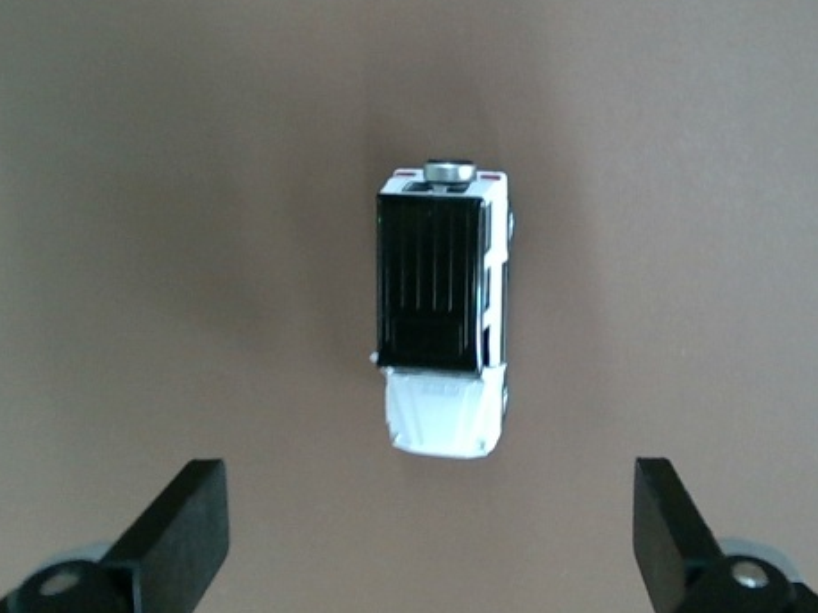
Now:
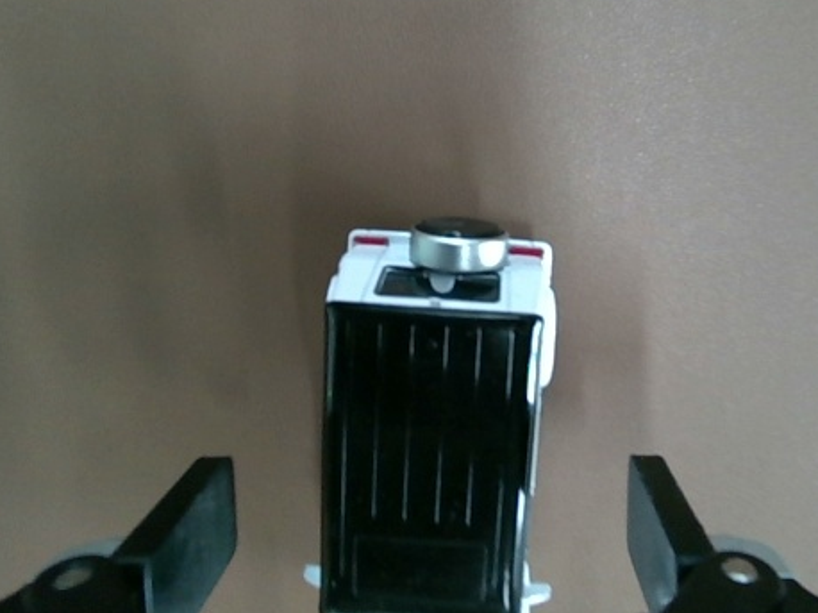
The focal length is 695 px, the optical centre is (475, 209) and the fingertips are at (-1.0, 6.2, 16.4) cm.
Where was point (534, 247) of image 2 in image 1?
[495, 175]
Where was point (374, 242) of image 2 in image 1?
[407, 174]
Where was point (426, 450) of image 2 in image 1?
[427, 269]
